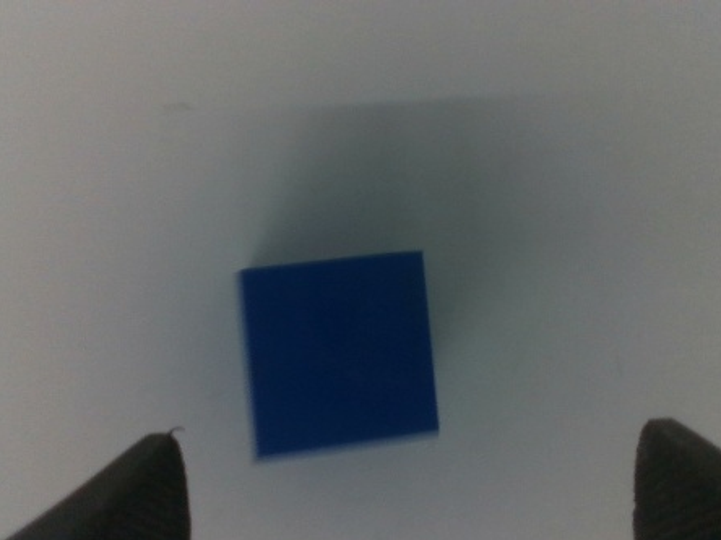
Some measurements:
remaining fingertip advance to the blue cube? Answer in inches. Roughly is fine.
3
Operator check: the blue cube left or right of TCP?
left
